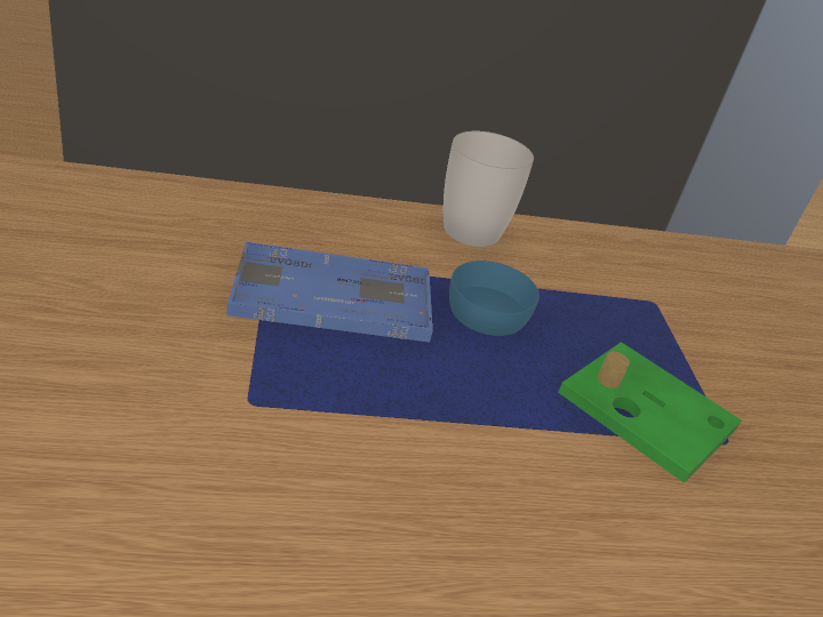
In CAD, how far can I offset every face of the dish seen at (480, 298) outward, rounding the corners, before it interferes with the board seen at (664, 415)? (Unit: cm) About 7.8 centimetres
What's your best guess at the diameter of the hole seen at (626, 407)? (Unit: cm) About 2.7 centimetres
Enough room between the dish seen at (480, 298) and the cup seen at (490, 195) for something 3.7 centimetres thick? Yep
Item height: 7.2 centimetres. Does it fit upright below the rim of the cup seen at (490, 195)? Yep
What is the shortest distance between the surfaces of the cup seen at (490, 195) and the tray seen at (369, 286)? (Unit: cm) About 9.5 centimetres
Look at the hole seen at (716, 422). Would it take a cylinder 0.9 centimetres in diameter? Yep
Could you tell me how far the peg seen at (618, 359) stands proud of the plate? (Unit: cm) About 2.7 centimetres
